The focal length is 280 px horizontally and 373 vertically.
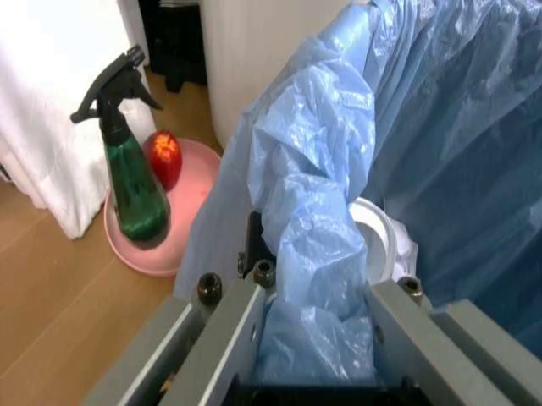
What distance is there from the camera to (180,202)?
479 mm

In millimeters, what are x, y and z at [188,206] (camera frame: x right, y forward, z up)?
(-139, 476, -4)

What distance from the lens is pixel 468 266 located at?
22.6 cm

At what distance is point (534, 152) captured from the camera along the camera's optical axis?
0.18m

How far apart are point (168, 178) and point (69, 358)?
0.23 metres

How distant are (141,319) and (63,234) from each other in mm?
179

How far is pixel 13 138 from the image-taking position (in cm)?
31.6

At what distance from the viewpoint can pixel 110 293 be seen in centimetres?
40.8

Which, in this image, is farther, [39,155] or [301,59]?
[39,155]

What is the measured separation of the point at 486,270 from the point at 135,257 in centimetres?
43.4

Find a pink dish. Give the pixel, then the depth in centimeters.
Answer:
[199, 182], 49.7 centimeters

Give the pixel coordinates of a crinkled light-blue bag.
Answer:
(313, 169)

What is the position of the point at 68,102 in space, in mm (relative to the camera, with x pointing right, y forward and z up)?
(-266, 360, 100)

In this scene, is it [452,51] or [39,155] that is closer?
[452,51]

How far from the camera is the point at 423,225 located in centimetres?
24.4

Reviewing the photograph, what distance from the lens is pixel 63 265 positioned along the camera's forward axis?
421 millimetres

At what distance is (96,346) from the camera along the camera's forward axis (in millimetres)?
375

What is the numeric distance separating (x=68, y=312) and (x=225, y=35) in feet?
1.24

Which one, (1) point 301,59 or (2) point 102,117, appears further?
(2) point 102,117
